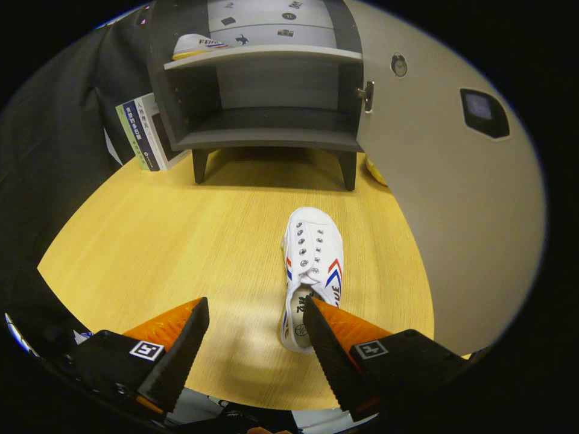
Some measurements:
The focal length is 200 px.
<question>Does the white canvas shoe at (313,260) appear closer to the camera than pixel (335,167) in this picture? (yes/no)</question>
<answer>Yes</answer>
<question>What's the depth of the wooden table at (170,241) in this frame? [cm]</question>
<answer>Looking through the camera, the wooden table at (170,241) is about 18 cm away.</answer>
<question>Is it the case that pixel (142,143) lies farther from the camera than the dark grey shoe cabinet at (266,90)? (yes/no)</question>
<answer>No</answer>
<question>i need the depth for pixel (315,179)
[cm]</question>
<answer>The distance from the camera to pixel (315,179) is 27 cm.</answer>
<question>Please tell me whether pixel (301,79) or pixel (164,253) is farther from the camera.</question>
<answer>In this photo, of pixel (301,79) and pixel (164,253), the more distant one is pixel (301,79).</answer>
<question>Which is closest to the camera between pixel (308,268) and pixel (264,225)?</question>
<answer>Between pixel (264,225) and pixel (308,268), the nearer to the camera turns out to be pixel (308,268).</answer>
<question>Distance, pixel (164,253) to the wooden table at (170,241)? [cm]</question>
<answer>The straight-line distance between pixel (164,253) and the wooden table at (170,241) is 2 cm.</answer>
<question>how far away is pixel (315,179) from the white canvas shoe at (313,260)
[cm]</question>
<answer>Taking depth into account, the white canvas shoe at (313,260) and pixel (315,179) are 16 cm apart.</answer>
